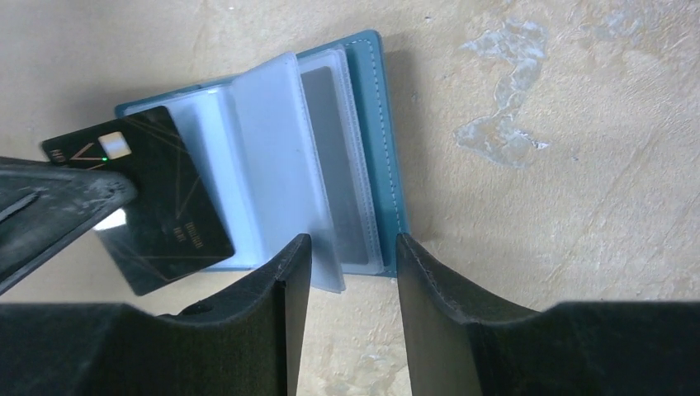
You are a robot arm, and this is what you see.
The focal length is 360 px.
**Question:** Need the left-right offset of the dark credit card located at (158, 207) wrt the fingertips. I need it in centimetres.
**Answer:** 9.8 cm left

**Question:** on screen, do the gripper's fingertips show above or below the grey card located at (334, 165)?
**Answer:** below

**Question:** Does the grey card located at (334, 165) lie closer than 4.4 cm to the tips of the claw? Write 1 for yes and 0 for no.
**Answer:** 1

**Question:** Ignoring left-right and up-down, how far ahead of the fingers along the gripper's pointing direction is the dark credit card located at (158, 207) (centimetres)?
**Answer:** 2.8 cm

